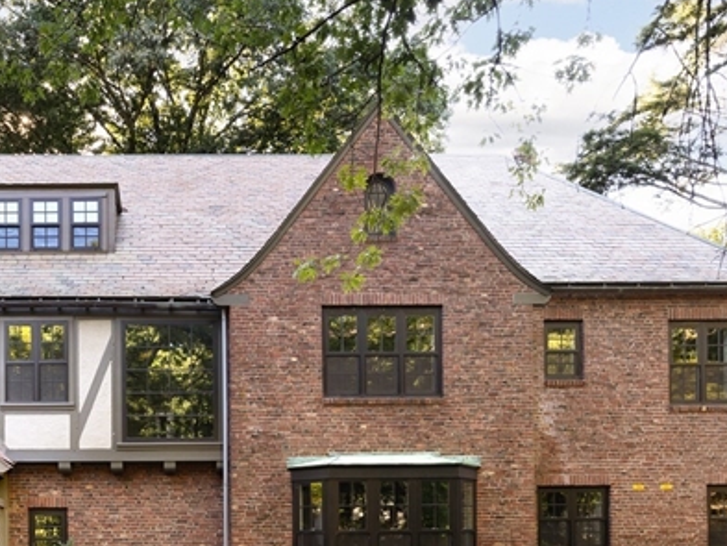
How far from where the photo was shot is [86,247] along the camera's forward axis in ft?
58.7

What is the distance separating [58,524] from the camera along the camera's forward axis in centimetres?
1602

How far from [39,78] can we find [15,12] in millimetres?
23077

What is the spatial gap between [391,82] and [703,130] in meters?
1.93

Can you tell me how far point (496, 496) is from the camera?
1656 centimetres

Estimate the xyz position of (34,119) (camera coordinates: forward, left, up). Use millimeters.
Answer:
(28970, 9702, 4482)

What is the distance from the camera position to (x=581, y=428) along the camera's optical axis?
58.1 ft

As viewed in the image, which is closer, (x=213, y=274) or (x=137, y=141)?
(x=213, y=274)

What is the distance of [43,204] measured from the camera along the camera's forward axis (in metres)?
18.0

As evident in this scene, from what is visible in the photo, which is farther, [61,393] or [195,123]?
[195,123]

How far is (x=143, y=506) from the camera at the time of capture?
1620 cm

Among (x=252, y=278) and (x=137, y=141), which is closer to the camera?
(x=252, y=278)

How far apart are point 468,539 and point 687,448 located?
4451mm

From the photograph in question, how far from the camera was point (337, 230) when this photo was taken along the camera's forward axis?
16.9m

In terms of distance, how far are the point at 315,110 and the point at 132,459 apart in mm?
10544

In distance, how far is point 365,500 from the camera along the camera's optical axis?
15902 millimetres

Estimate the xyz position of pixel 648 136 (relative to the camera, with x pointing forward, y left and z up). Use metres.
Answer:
(7.36, -1.91, 0.90)

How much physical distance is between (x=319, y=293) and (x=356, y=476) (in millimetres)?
3081

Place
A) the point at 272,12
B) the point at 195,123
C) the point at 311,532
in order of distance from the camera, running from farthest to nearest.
the point at 195,123 → the point at 311,532 → the point at 272,12

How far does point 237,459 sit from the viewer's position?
52.4 ft

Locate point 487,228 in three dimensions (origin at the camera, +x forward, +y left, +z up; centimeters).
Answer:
(1862, -214, 73)

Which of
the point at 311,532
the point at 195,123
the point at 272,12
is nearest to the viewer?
the point at 272,12

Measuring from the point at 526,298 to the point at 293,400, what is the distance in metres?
4.25
